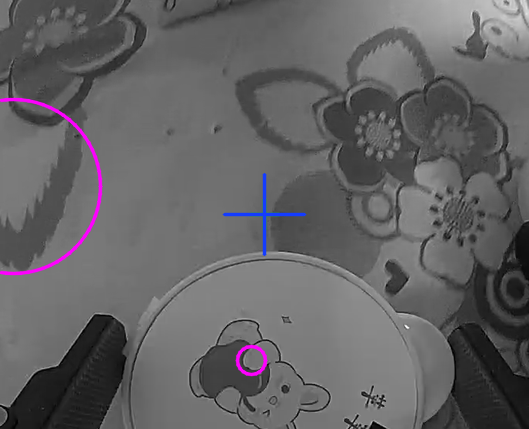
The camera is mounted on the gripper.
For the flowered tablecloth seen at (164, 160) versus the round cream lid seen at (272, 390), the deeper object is the flowered tablecloth.
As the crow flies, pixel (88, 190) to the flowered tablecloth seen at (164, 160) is 2.8 centimeters.
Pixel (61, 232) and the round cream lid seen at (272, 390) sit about 8.8 centimeters from each other.
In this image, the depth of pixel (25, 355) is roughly 13.3 centimeters.
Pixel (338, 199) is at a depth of 14.9 centimeters.
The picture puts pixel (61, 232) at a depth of 14.7 centimeters.
